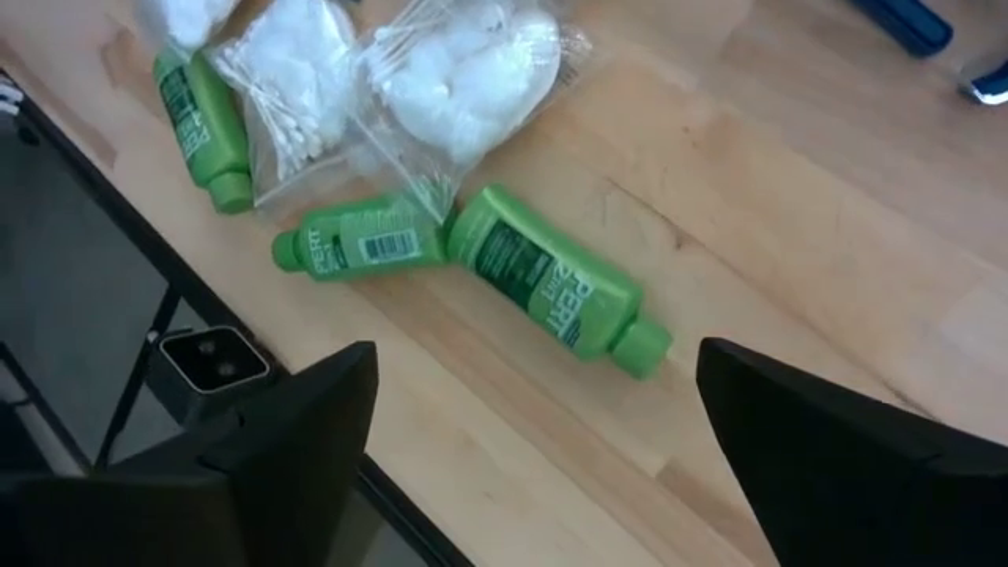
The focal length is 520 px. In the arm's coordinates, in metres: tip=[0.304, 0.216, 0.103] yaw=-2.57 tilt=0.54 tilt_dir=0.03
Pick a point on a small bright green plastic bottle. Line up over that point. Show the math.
Small bright green plastic bottle: pixel (372, 237)
Spot straight below the gripper: (646, 310)
Gap right in the picture ≈ -0.118 m
Gap up in the picture ≈ 0.027 m
Picture right, in the arm's axes = (cos(yaw), sin(yaw)) = (cos(-2.57), sin(-2.57)) = (-0.841, -0.541)
Picture up, in the arm's axes = (-sin(yaw), cos(yaw)) = (0.541, -0.841)
Move = gap right × picture right + gap up × picture up = -0.118 × (-0.841, -0.541) + 0.027 × (0.541, -0.841) = (0.114, 0.041) m
New position = tip + move = (0.304, 0.216) + (0.114, 0.041) = (0.418, 0.257) m
Length of the move = √(0.114² + 0.041²) = 0.121 m
Lined up to begin with (within 0.02 m)? 0.121 ≥ 0.02, so no
